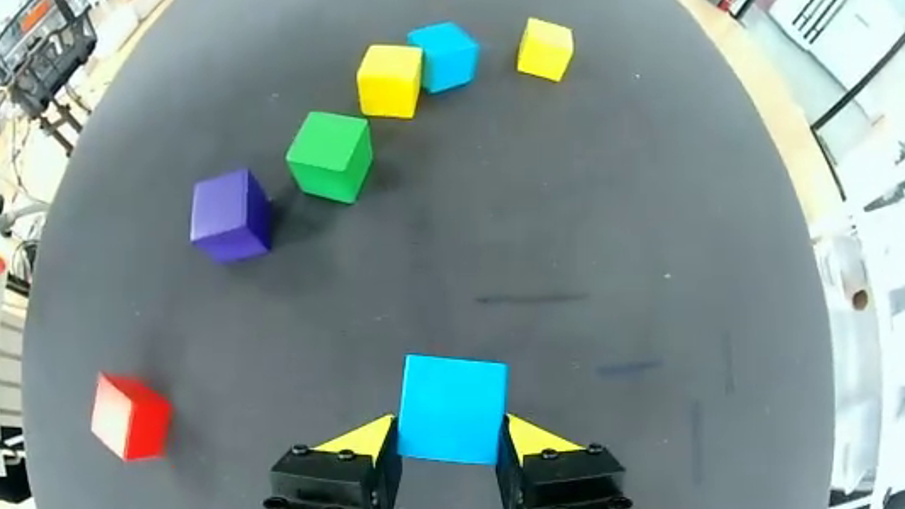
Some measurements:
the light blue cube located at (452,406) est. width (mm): 32
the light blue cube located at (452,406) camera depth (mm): 100
